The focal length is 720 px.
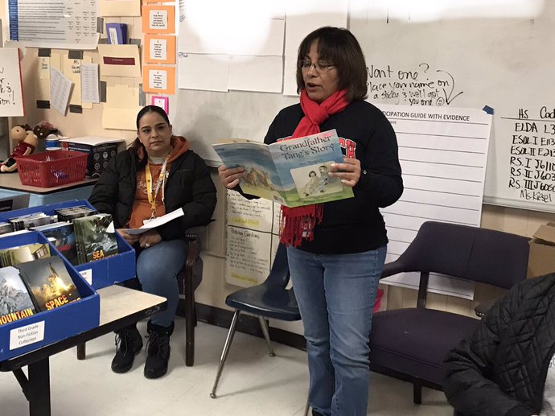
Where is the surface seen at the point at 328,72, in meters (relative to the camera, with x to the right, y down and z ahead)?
(0.17, -0.46, 2.45)

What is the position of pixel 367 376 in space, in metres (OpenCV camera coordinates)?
(0.31, 0.58, 2.51)

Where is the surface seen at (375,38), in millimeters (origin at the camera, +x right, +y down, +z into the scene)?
(434, -756, 3236)

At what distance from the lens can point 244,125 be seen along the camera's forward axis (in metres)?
3.70

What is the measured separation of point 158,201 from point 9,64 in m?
1.42

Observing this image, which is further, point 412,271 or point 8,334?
point 412,271

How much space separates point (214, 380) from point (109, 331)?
135 centimetres

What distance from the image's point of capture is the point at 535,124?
2.94 m

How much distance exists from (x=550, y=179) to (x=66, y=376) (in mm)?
2321

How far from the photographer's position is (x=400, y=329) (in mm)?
2750

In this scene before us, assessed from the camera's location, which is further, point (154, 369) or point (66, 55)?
point (66, 55)

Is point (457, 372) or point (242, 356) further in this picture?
point (242, 356)

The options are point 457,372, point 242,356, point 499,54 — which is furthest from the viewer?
point 242,356

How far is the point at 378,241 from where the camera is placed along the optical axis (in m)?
2.48

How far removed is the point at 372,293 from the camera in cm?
252

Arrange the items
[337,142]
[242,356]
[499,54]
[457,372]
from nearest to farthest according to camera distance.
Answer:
[457,372], [337,142], [499,54], [242,356]

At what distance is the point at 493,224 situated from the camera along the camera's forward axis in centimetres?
310

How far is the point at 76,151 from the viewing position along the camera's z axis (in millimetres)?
4042

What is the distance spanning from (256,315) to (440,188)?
967 mm

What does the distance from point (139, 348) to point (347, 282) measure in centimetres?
153

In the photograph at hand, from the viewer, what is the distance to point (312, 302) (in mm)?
2585

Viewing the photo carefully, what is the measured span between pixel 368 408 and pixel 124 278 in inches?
55.9

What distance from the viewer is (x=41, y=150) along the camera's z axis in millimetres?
4354
